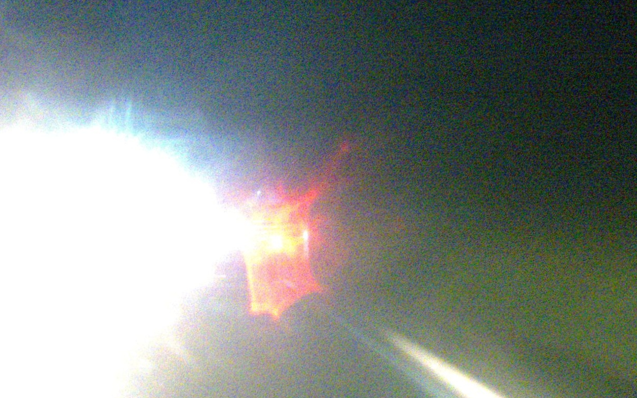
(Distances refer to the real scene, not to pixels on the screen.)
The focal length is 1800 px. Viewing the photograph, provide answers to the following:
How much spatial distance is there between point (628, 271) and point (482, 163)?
27007 millimetres

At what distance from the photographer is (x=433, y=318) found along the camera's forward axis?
23245 mm

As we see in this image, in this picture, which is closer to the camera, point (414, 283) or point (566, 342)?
point (566, 342)

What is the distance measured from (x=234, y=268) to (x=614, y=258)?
692 centimetres

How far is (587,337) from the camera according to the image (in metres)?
17.4

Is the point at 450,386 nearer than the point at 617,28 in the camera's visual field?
Yes

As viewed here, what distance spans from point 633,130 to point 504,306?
969 cm

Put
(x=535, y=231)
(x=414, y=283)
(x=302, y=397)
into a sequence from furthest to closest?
(x=414, y=283) → (x=535, y=231) → (x=302, y=397)

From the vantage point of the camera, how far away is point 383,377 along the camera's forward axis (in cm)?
1616

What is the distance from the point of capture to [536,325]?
20.4 m

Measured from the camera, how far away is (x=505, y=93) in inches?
1724

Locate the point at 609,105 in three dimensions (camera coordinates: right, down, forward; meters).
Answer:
(5.16, -1.64, 32.21)

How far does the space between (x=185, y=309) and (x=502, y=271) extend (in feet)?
15.8

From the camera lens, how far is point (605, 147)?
103 feet

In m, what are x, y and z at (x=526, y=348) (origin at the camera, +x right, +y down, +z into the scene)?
(2.12, 1.52, 18.42)

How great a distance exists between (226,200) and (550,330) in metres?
8.56

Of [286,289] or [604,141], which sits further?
[604,141]

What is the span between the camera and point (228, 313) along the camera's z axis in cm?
2677

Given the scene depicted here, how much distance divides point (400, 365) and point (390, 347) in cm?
195

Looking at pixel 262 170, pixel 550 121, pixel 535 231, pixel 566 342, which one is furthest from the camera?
pixel 550 121

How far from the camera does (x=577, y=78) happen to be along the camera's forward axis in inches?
1379

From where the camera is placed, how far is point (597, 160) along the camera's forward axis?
3169 cm

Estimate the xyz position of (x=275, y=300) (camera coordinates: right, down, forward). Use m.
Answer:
(-0.65, 1.51, 26.84)
